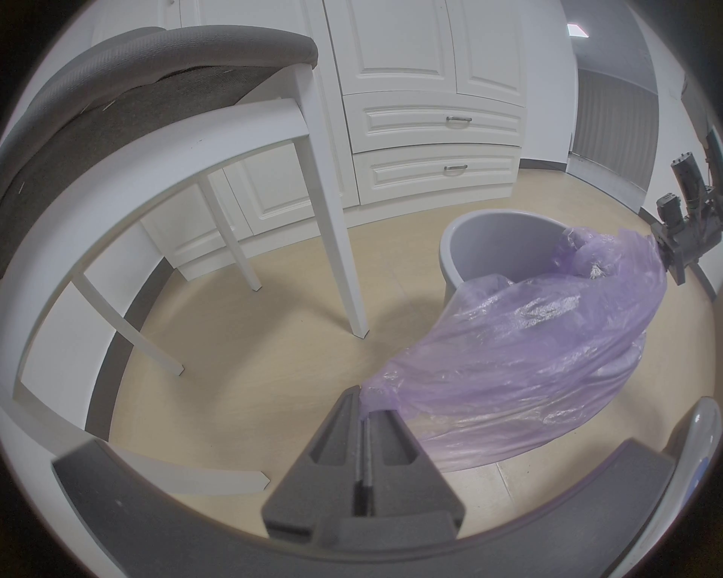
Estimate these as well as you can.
I'd like the distance from the camera to point 181,298.

599 millimeters

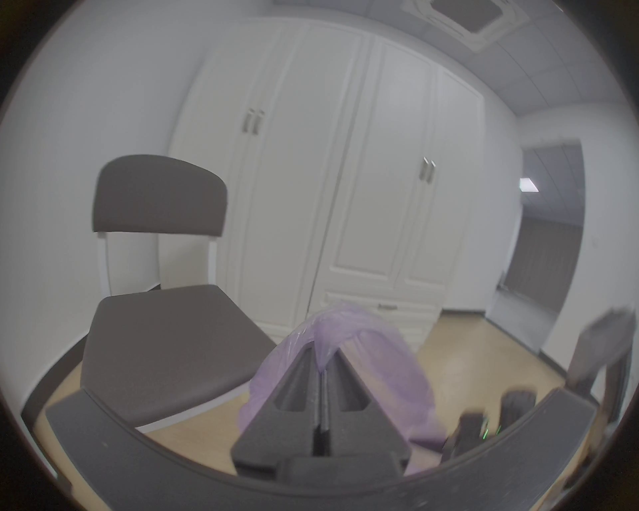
I'd like the distance from the camera to point 272,149.

611 millimeters

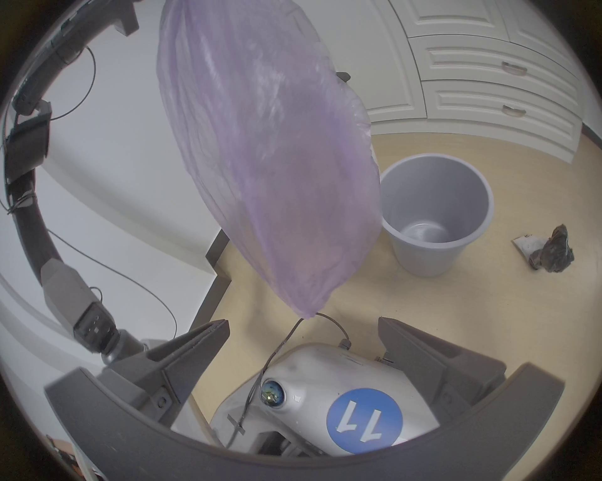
I'd like the distance from the camera to point 217,305.

814 millimeters

